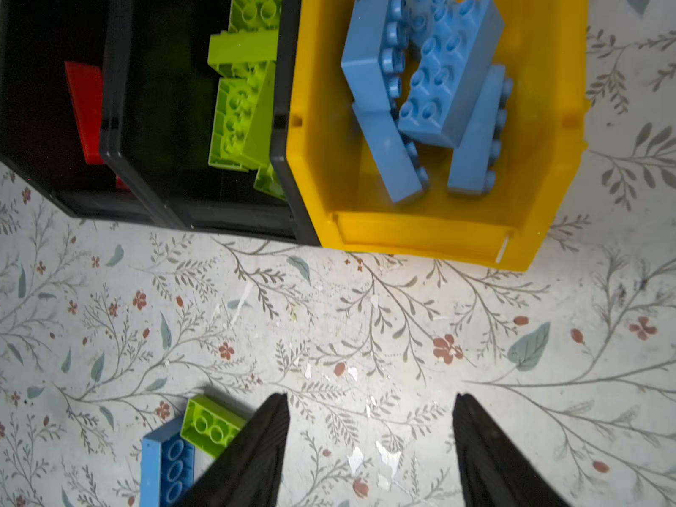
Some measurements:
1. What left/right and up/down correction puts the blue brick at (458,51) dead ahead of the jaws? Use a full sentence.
Lining the jaws up with the blue brick at (458,51) requires a translation of 1.6 in right and 4.2 in up.
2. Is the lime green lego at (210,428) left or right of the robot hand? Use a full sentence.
Relative to my fingers, the lime green lego at (210,428) is on my left.
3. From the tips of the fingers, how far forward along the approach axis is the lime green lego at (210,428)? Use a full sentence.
The remaining forward travel before the fingers are even with the lime green lego at (210,428) is 3.2 in.
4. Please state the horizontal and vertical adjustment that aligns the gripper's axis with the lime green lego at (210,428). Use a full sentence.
To line the gripper up with the lime green lego at (210,428) in its own frame, it should move 5.2 in left and 5.3 in down.
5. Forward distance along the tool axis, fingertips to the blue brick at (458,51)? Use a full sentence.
Along the gripper's pointing direction, the blue brick at (458,51) lies ahead of the fingertips by 4.1 in.
